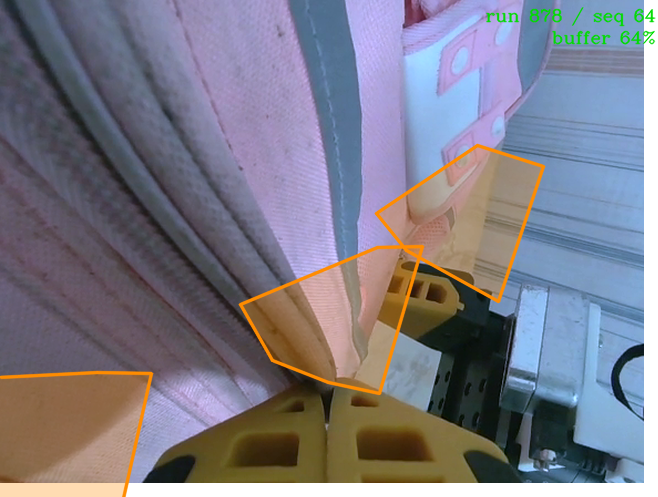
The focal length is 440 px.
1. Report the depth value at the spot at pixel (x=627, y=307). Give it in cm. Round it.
55 cm
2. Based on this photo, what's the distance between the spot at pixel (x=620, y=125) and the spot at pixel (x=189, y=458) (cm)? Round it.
62 cm
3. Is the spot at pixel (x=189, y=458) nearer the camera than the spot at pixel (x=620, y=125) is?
yep
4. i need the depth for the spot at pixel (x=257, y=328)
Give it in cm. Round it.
9 cm
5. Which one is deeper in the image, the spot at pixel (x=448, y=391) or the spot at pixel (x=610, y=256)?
the spot at pixel (x=610, y=256)
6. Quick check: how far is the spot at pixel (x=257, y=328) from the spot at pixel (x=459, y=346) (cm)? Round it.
16 cm
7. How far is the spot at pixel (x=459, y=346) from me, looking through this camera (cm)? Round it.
22 cm
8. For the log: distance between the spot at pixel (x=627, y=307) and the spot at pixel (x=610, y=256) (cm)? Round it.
7 cm
